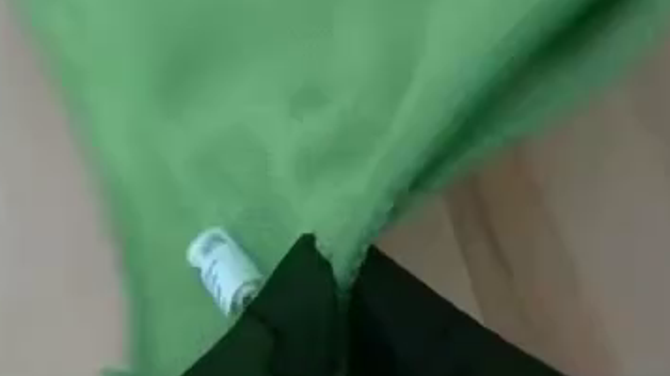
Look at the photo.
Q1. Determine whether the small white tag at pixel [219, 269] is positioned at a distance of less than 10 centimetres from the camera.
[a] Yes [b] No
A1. b

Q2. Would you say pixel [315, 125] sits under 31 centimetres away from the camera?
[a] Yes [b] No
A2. a

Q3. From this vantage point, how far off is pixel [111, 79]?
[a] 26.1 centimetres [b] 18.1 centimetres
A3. b

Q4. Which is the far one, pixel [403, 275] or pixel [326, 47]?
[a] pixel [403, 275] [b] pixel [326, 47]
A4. b

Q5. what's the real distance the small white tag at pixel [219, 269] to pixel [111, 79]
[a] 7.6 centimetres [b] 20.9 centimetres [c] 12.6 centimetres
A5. a

